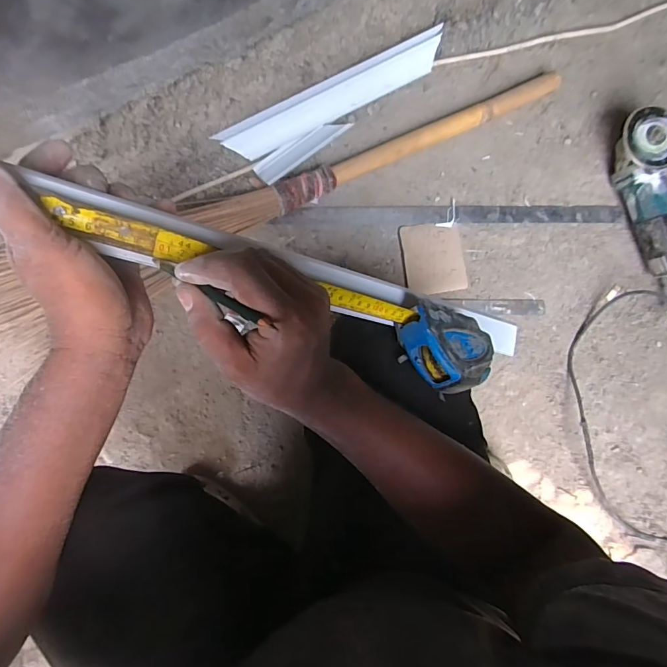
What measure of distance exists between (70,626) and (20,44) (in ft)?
1.709

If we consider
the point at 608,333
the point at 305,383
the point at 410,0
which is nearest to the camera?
the point at 305,383

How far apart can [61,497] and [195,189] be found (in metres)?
0.585

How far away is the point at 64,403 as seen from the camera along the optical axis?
268 mm

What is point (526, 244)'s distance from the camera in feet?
2.595

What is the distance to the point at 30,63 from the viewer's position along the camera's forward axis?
44.0cm

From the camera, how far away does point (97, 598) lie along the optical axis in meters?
0.329

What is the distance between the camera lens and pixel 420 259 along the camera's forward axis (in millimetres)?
764

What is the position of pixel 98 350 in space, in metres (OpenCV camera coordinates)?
(-0.151, 0.011, 0.272)

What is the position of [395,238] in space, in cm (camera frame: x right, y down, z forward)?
(10.6, -16.5, 77.3)

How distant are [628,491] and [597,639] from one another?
0.636 m

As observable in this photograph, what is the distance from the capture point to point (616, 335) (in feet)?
2.577

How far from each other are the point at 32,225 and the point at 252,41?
476mm

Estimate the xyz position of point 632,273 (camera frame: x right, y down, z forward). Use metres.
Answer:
(0.524, -0.103, 0.792)

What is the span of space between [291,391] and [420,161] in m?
0.616

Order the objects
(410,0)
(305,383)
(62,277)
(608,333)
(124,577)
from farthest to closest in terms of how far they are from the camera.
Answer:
(608,333)
(410,0)
(124,577)
(305,383)
(62,277)

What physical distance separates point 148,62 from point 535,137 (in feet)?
2.099

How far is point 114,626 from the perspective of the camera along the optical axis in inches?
12.83

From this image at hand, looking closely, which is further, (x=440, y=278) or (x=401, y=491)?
(x=440, y=278)

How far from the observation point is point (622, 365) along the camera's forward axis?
0.782m

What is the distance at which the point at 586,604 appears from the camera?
10.65 inches

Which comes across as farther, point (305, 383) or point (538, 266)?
point (538, 266)
